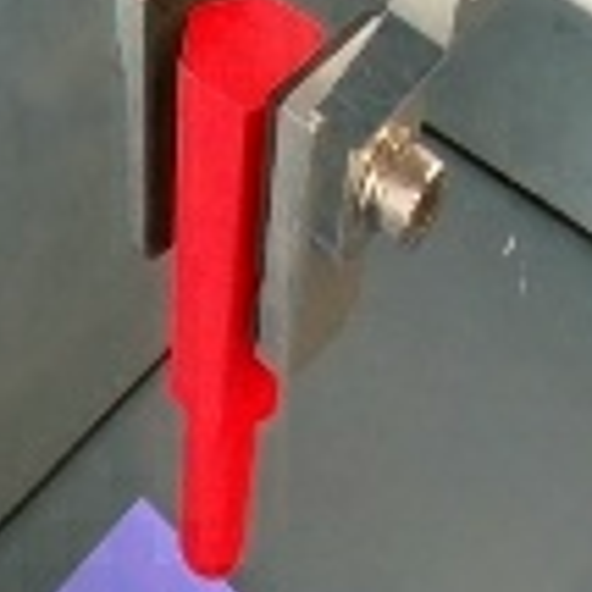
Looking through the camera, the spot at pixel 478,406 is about 54.4 cm away.
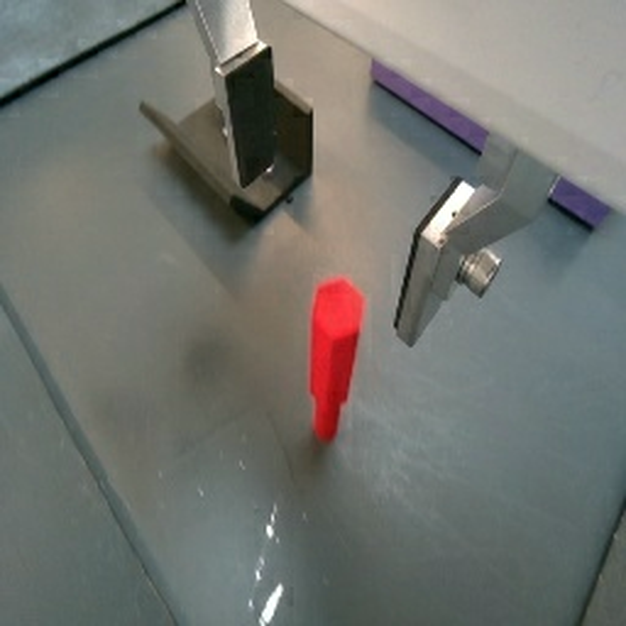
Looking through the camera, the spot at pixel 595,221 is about 29.8 cm away.
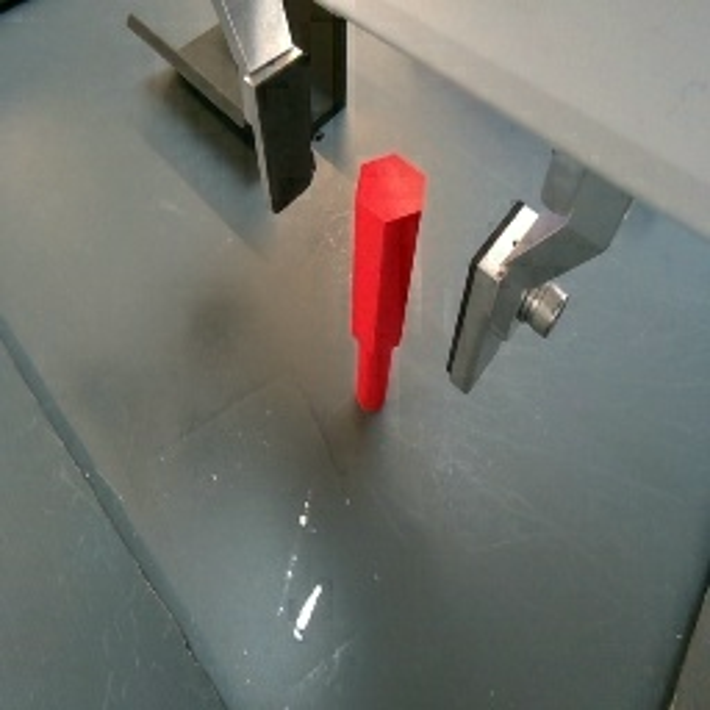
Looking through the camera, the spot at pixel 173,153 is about 28.5 cm away.
